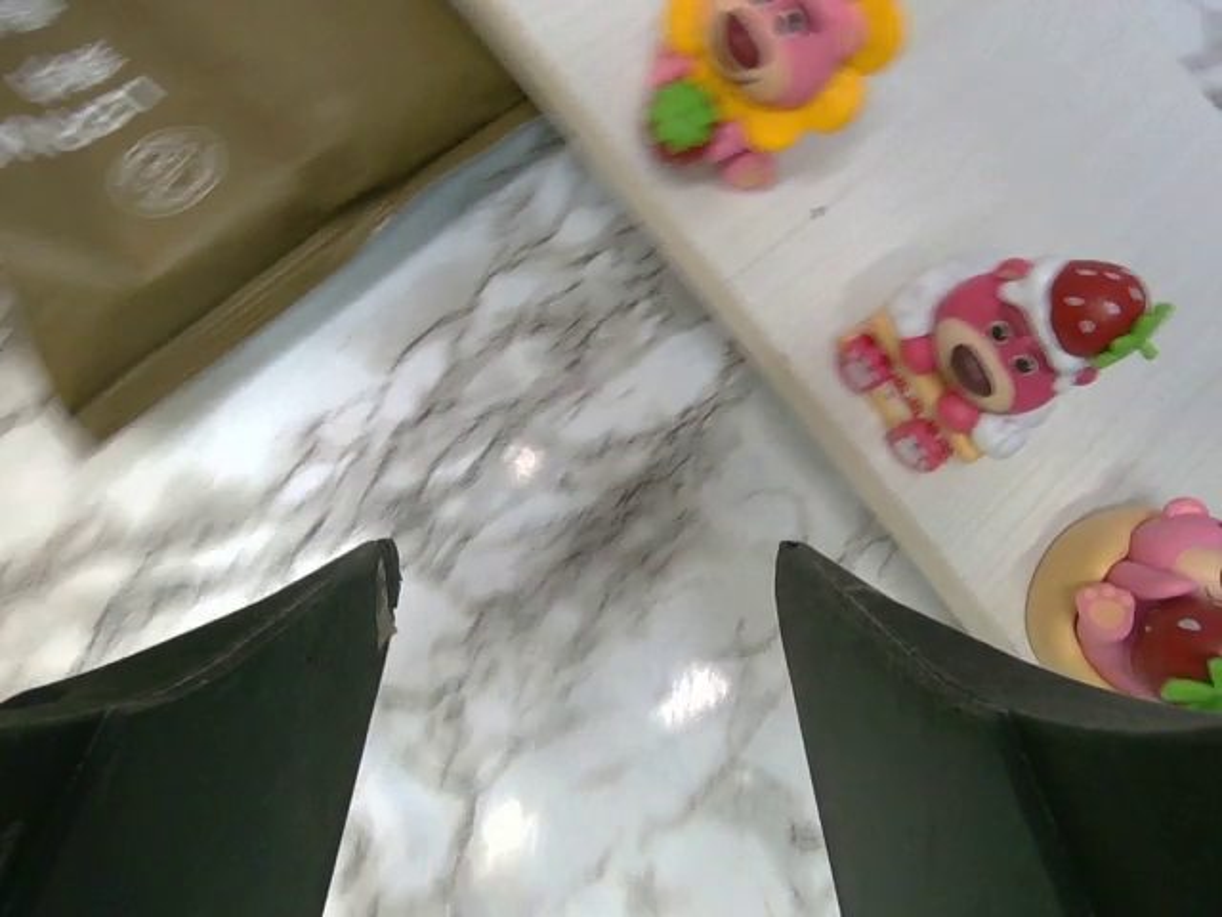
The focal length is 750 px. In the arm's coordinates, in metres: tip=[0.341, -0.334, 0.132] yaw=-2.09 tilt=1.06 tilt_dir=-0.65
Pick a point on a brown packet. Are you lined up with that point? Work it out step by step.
Brown packet: at (205, 153)
Where the gripper would land if lowered vertically: (522, 575)
Offset right in the picture ≈ -0.096 m
Offset up in the picture ≈ 0.114 m
Picture right, in the arm's axes = (cos(yaw), sin(yaw)) = (cos(-2.09), sin(-2.09)) = (-0.496, -0.868)
Picture up, in the arm's axes = (-sin(yaw), cos(yaw)) = (0.868, -0.496)
Move = offset right × picture right + offset up × picture up = -0.096 × (-0.496, -0.868) + 0.114 × (0.868, -0.496) = (0.147, 0.027) m
Target = tip + move = (0.341, -0.334) + (0.147, 0.027) = (0.488, -0.307) m
Distance to move = √(0.147² + 0.027²) = 0.149 m
Lined up (within 0.02 m)? 0.149 ≥ 0.02, so no
